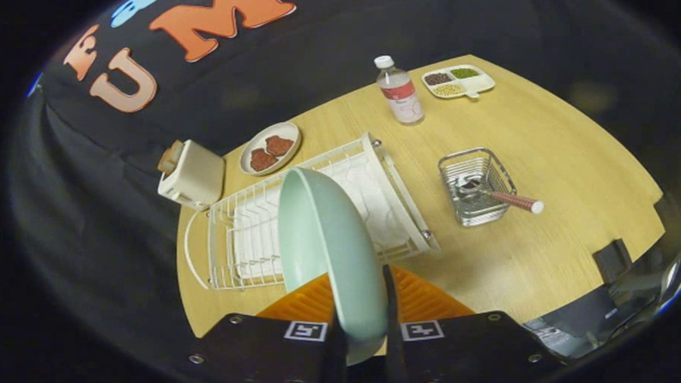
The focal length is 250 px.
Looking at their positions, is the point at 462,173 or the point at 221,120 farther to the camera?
the point at 221,120

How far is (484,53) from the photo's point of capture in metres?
0.554

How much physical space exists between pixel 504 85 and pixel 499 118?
124 millimetres

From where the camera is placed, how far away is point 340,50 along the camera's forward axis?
575mm

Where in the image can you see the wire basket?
(473,186)

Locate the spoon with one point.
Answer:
[503,197]

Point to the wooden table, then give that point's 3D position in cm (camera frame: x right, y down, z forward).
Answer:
(548, 130), at (39.4, -13.3, 33.5)

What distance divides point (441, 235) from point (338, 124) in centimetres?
38.6

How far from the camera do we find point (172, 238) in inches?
32.75

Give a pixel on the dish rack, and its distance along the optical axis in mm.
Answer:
[246, 235], 519 mm

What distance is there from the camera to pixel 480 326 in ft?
0.213

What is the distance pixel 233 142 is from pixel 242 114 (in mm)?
149

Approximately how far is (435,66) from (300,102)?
419mm

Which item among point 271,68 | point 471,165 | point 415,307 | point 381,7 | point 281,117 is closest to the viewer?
point 415,307

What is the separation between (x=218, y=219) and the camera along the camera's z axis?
585mm

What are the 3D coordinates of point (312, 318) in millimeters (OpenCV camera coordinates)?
(-13, 60, 89)

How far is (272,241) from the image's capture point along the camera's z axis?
0.479 m

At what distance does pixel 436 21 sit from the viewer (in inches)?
19.26

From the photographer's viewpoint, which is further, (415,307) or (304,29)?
(304,29)

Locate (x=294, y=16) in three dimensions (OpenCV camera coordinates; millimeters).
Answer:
(-128, -507, 468)

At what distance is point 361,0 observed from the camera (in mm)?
440

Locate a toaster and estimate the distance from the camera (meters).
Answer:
(193, 173), 0.575 meters

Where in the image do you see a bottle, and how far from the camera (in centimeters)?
(400, 92), 39.8 centimeters
